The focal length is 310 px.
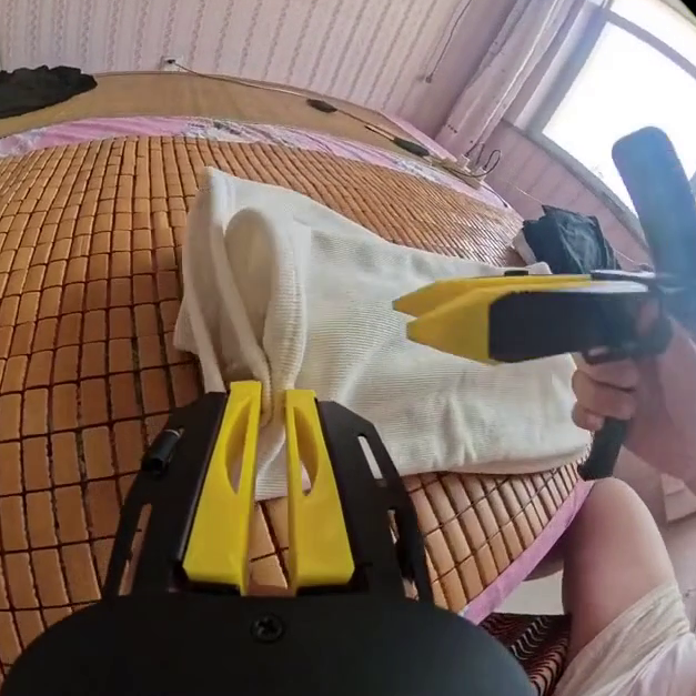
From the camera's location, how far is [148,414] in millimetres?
201

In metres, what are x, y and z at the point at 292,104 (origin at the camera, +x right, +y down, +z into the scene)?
(-0.168, -0.993, 1.056)

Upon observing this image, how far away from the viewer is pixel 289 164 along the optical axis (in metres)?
0.595

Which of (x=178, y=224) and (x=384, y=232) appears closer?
(x=178, y=224)

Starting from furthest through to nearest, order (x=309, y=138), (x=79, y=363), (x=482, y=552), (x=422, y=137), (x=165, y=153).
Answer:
(x=422, y=137), (x=309, y=138), (x=165, y=153), (x=482, y=552), (x=79, y=363)

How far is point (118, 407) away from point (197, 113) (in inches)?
34.76

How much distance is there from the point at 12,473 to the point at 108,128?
0.757 meters

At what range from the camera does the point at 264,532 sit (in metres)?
0.189

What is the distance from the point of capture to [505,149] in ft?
5.899

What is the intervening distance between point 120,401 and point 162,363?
4.9 cm

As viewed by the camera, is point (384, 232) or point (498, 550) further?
point (384, 232)

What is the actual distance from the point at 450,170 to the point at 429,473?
53.92 inches

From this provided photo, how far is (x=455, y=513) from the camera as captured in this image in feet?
0.891

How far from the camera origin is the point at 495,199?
1.310m

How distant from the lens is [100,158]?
382mm

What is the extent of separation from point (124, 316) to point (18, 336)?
0.358 feet

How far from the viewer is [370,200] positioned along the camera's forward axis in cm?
62.0

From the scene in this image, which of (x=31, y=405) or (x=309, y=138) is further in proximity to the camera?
(x=309, y=138)

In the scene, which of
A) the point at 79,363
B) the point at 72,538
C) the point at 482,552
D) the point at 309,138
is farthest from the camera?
the point at 309,138

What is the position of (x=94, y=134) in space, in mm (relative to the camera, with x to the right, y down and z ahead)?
(-504, -490, 438)

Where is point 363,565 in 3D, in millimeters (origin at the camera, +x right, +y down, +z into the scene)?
(6, 48, 60)

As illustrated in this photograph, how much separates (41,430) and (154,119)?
2.643ft

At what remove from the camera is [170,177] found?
0.409 metres
